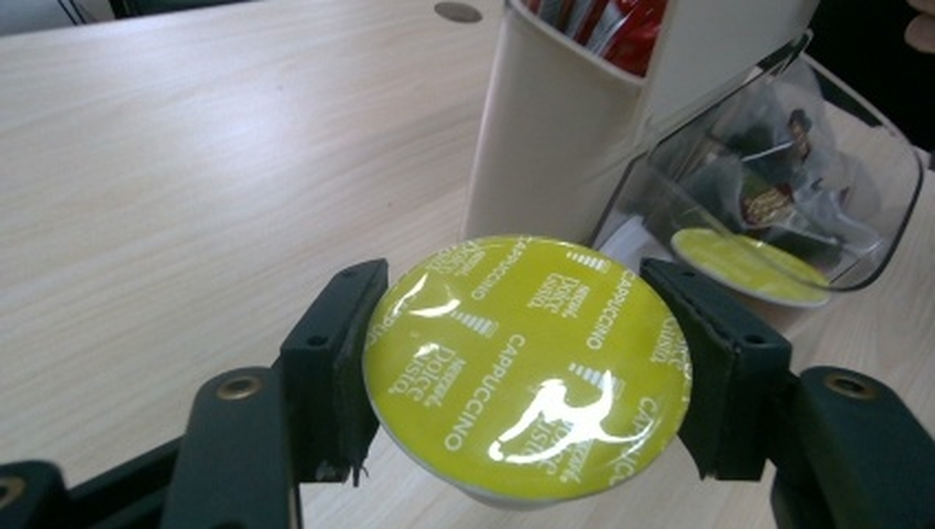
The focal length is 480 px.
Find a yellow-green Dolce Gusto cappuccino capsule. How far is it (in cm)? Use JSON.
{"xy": [528, 369], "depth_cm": 6.8}
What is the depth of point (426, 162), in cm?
32.2
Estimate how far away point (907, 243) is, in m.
0.358
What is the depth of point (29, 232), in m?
0.232
